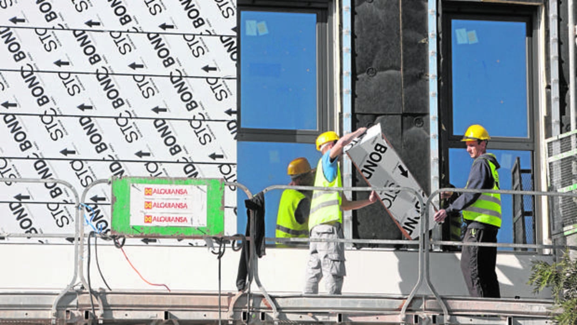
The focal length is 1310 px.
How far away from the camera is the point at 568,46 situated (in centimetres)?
1745

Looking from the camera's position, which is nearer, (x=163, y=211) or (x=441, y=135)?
(x=163, y=211)

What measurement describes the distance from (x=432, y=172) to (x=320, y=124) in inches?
62.5

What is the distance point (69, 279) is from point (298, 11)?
4700 mm

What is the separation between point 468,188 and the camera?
49.1 ft

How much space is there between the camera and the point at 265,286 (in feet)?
52.4

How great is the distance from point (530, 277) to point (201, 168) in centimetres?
426

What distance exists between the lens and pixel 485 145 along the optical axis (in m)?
15.5

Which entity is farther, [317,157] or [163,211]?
[317,157]

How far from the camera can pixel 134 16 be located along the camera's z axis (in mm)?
16797

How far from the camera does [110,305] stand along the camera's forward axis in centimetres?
1380

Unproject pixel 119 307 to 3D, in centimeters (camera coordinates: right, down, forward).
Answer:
(-177, 152, 1379)

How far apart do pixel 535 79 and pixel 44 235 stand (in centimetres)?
726

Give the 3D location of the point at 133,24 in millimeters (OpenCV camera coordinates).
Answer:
(-1979, -1753, 16766)

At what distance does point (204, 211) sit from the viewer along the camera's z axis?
13.7 meters

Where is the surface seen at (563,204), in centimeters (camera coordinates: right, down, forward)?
(341, 52, 1628)

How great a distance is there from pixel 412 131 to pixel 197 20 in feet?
10.2

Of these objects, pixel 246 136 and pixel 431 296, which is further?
pixel 246 136

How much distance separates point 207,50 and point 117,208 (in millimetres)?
3836

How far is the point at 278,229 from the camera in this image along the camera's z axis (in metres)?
15.6

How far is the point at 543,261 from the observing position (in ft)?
52.5
